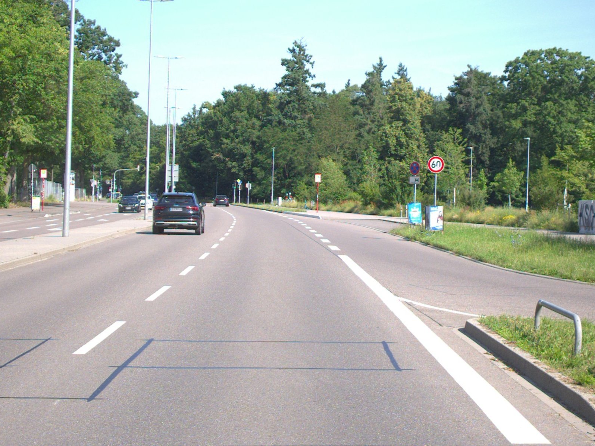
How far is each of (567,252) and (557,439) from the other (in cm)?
2440

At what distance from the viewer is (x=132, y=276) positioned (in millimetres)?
23121

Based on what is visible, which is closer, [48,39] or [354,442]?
[354,442]

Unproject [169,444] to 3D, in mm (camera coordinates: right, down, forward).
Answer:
(-800, 1370, 7936)

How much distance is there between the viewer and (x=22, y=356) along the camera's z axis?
11.9 metres

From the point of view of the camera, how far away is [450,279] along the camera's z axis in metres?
24.3

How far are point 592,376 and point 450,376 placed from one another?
1427mm

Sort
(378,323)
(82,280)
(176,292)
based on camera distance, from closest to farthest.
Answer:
(378,323) < (176,292) < (82,280)

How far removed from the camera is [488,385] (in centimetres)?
1043

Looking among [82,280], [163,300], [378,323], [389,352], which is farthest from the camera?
[82,280]

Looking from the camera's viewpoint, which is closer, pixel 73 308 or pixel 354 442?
pixel 354 442

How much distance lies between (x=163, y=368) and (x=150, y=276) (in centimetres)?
1206

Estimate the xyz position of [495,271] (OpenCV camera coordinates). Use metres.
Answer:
(4.27, 1.04, 27.40)

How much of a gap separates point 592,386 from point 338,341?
425 centimetres

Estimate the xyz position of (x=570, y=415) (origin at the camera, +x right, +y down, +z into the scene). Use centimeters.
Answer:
(194, 136, 906)

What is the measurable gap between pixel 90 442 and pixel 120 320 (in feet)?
23.9

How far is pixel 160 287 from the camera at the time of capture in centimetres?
2019

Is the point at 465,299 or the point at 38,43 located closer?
the point at 465,299

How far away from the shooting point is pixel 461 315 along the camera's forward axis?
16504 mm

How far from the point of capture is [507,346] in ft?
41.3

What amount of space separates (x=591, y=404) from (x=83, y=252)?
76.5ft

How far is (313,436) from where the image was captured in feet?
27.1

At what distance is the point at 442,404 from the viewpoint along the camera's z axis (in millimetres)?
9419
